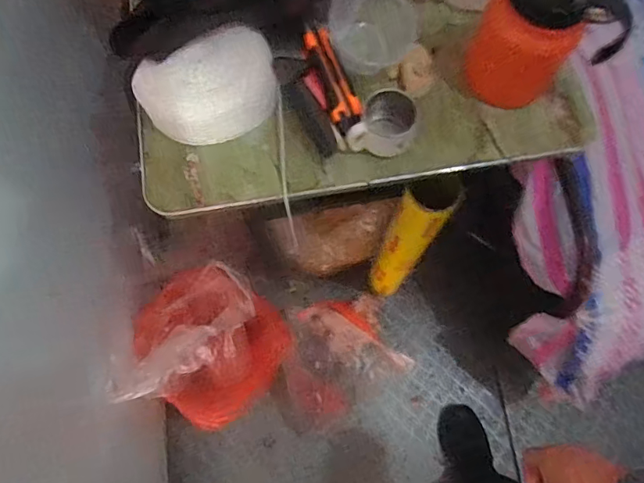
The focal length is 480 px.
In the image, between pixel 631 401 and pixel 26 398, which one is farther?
pixel 631 401

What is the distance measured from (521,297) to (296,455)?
68.2 centimetres

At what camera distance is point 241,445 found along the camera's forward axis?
3.880 ft

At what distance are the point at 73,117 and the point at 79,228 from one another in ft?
0.643

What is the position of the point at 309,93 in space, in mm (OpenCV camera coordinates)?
(-16, -187, 605)

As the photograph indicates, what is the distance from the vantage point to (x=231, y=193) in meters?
0.599

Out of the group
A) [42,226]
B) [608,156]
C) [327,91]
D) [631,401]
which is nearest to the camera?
[327,91]

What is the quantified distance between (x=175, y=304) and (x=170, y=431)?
35.5 centimetres

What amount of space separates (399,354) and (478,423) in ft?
0.827

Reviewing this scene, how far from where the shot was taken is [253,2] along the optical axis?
626 mm

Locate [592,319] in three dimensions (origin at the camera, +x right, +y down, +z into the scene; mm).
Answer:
(454, 130, 789)

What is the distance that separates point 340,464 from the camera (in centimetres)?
115.2

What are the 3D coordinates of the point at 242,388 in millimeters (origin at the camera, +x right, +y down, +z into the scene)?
(-171, 317, 1043)

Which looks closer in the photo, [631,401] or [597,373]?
[597,373]

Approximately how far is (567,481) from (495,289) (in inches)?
29.68

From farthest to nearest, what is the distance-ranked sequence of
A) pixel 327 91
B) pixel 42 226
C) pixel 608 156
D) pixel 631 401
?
pixel 631 401, pixel 608 156, pixel 42 226, pixel 327 91

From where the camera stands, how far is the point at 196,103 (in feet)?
1.888

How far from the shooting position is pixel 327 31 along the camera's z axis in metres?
0.615

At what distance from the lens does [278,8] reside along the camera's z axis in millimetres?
628

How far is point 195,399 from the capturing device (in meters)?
0.989

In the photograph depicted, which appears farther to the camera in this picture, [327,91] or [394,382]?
[394,382]

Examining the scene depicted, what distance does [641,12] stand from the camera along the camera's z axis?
94.6 cm

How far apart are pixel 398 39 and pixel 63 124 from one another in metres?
0.567
